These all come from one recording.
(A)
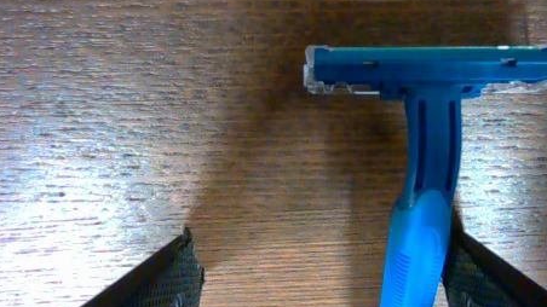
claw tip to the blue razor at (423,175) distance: 40 mm
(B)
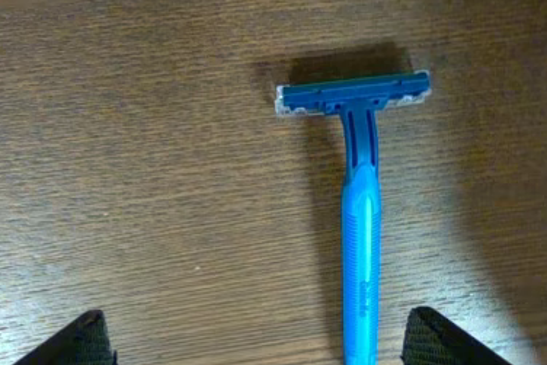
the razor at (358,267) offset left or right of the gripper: right: 30 mm
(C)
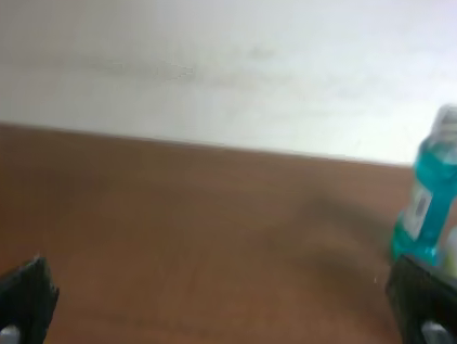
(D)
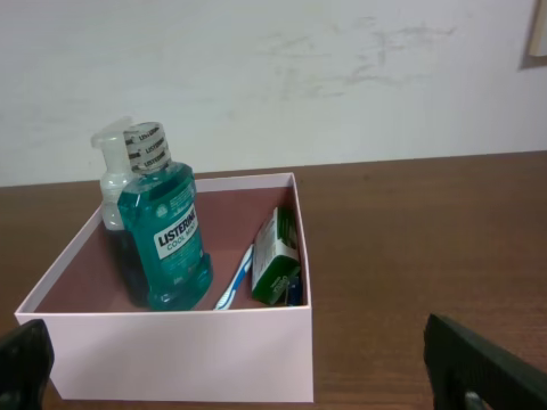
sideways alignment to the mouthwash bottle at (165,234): left: 52 mm
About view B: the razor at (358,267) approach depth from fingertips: 47 mm
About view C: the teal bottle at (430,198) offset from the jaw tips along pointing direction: 219 mm
